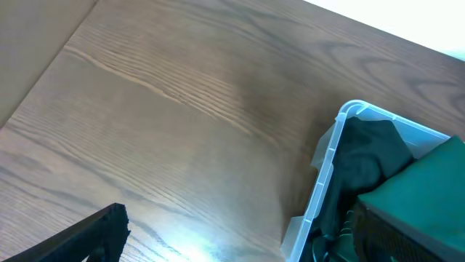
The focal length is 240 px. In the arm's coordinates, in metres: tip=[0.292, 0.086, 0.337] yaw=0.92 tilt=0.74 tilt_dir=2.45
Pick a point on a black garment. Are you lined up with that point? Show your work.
Black garment: pixel (373, 155)
Spot straight below the gripper: (225, 204)
Offset right in the image ≈ 0.216 m
Offset up in the image ≈ 0.070 m
Image right, in the arm's axes = (cos(yaw), sin(yaw)) = (cos(0.92), sin(0.92)) = (0.606, 0.796)
Image up, in the arm's axes = (-sin(yaw), cos(yaw)) = (-0.796, 0.606)
Move = offset right × image right + offset up × image up = 0.216 × (0.606, 0.796) + 0.070 × (-0.796, 0.606) = (0.075, 0.214) m
Goal = tip + move = (0.292, 0.086) + (0.075, 0.214) = (0.367, 0.300) m
Length of the move = √(0.075² + 0.214²) = 0.227 m
Lined up (within 0.02 m)? 0.227 ≥ 0.02, so no
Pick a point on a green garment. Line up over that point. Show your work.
Green garment: pixel (420, 196)
Spot straight below the gripper: (225, 204)
Offset right in the image ≈ 0.251 m
Offset up in the image ≈ 0.012 m
Image right, in the arm's axes = (cos(yaw), sin(yaw)) = (cos(0.92), sin(0.92)) = (0.606, 0.796)
Image up, in the arm's axes = (-sin(yaw), cos(yaw)) = (-0.796, 0.606)
Move = offset right × image right + offset up × image up = 0.251 × (0.606, 0.796) + 0.012 × (-0.796, 0.606) = (0.143, 0.207) m
Goal = tip + move = (0.292, 0.086) + (0.143, 0.207) = (0.435, 0.293) m
Length of the move = √(0.143² + 0.207²) = 0.252 m
Lined up before the move (within 0.02 m)? 0.252 ≥ 0.02, so no
